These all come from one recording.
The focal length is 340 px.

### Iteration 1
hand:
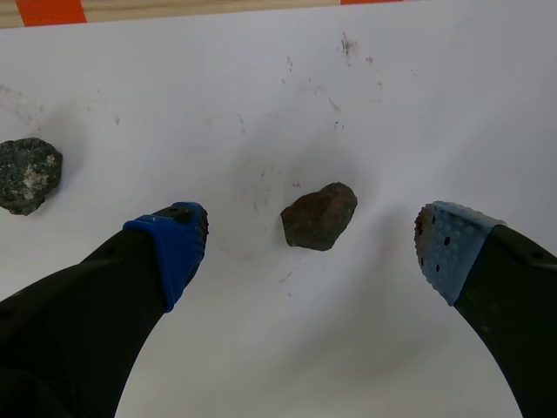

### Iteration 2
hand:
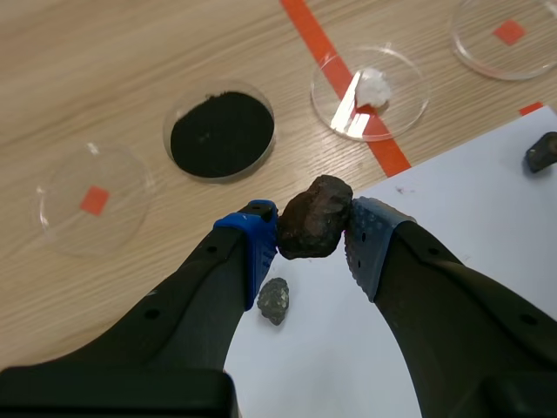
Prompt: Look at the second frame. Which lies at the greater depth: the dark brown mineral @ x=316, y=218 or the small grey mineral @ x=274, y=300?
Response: small grey mineral

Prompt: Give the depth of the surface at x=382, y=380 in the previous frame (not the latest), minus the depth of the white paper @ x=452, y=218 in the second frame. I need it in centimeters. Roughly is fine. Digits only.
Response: -7

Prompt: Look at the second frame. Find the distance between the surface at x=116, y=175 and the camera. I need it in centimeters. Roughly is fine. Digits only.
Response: 27

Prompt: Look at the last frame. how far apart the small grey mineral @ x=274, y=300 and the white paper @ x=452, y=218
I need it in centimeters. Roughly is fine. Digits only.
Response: 14

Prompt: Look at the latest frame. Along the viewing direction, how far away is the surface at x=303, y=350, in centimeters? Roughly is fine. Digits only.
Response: 22

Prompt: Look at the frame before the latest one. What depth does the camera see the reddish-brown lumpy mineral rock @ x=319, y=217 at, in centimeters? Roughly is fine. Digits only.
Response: 12

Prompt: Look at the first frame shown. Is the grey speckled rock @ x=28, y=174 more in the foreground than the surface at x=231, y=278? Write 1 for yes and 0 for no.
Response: 1

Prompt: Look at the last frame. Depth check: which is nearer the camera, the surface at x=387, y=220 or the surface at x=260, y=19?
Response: surface at x=387, y=220

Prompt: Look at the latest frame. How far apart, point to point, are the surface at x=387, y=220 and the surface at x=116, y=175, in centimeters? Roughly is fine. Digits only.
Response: 23

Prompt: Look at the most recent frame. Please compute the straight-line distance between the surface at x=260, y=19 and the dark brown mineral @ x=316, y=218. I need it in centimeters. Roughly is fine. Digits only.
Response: 25

